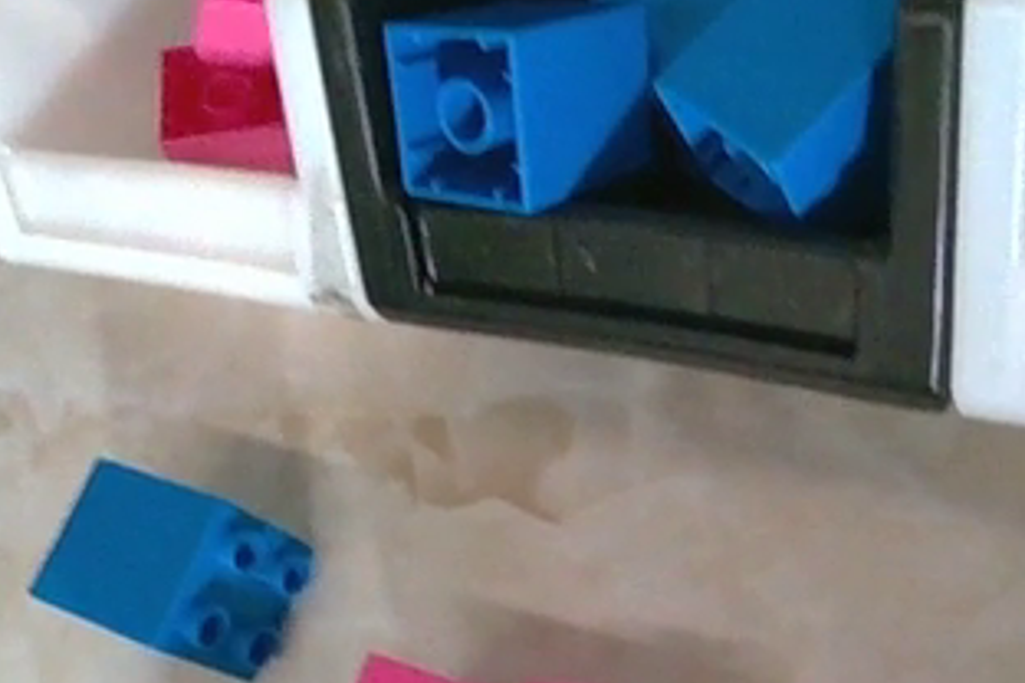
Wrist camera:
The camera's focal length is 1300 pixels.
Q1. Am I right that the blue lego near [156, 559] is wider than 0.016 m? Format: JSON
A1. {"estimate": true}

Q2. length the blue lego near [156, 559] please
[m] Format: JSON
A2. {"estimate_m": 0.049}

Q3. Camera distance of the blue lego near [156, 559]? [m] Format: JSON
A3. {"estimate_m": 0.255}

